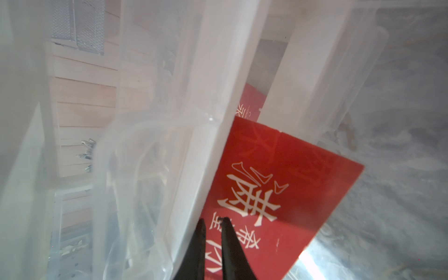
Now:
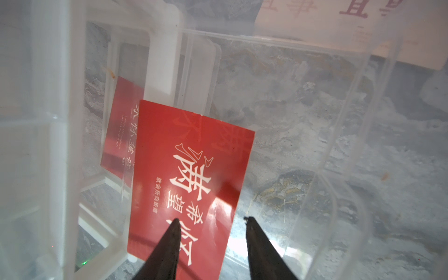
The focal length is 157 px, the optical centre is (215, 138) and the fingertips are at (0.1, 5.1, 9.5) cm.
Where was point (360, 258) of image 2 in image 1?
out of view
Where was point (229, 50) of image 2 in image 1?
[404, 36]
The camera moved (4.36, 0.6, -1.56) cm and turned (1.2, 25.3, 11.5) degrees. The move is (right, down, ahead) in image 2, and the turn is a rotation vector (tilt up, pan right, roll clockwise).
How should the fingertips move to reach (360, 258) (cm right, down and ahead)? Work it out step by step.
In image 1: out of view, so can't triangulate
Depth by eye ≈ 14.9 cm
Right of the camera ≈ 13.9 cm
Down from the camera ≈ 10.7 cm
Offset = (right, down, depth) - fingertips = (13.9, 10.7, 14.9) - (0.1, 5.1, 9.5) = (13.8, 5.6, 5.4) cm
If I closed now, would that point be between the fingertips? no
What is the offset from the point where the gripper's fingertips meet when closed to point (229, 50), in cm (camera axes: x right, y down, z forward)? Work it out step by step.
In image 1: (404, 36)
Lens distortion: small
With the camera's turn undone = (404, 36) rotated by (-1.2, -25.3, -11.5) degrees = (273, 48)
Parallax in x = 273 - 229 = 44 px
Pixels from centre = 273 - 215 = 58 px
Depth = (focal length * move right - pixels from centre * move ahead) / parallax = (157 * 4.36 - 58 * (-1.56)) / 44 = (684.52 - (-90.48)) / 44 = 775 / 44 = 17.6 cm
Right of the camera ≈ 1.6 cm
Down from the camera ≈ -9.1 cm
Offset = (right, down, depth) - fingertips = (1.6, -9.1, 17.6) - (0.1, 5.1, 9.5) = (1.5, -14.2, 8.1) cm
If I closed now, would that point be between the fingertips? no
